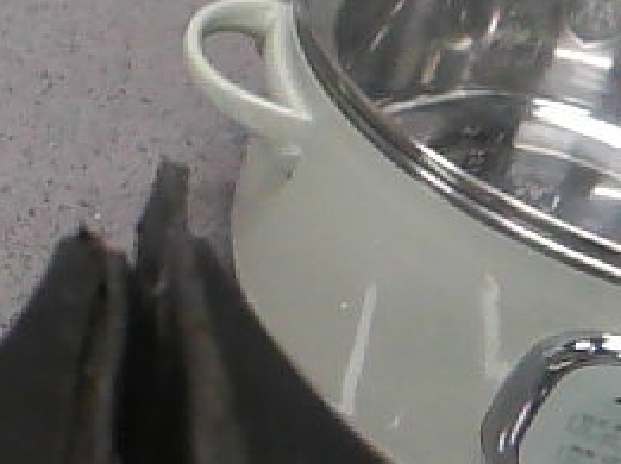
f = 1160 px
Tell me if the lidded pot at (x=503, y=324) is nearer to the camera than 0.2 m. Return a boolean.
=> false
So how far away from us is the point at (x=48, y=301) in this picture (m)? No need to be exact.
=> 0.11 m
hey which is further back, the point at (x=279, y=239) or the point at (x=48, y=455)
=> the point at (x=279, y=239)
Say the depth of the point at (x=391, y=205). I need it in m. No need to be exact.
=> 0.35 m
Let me know the depth of the point at (x=393, y=208). I need it in m. No need to be exact.
=> 0.35 m
How much more distant from the viewpoint is the point at (x=77, y=117) than the point at (x=5, y=460) (m)? No need to be exact.
=> 0.46 m
